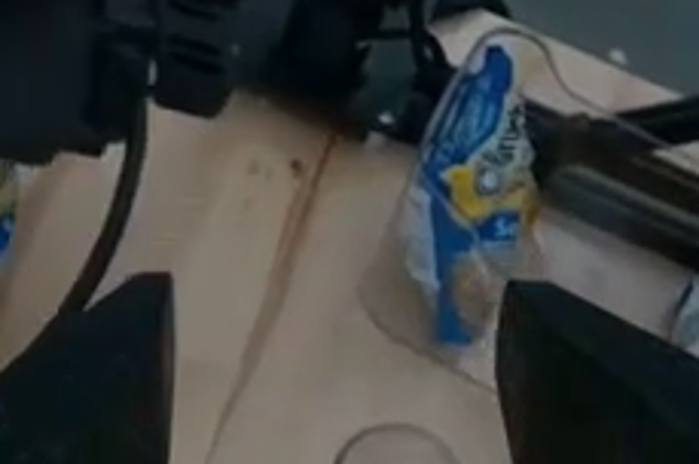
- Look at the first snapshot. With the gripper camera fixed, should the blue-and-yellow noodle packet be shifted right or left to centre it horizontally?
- left
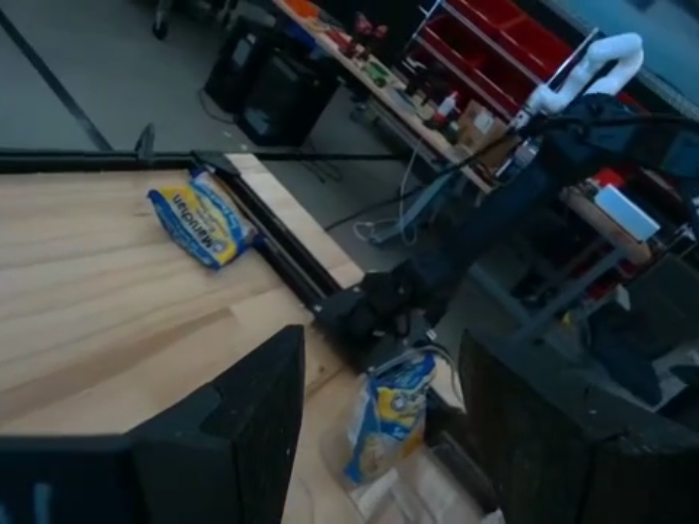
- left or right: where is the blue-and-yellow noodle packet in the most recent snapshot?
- left
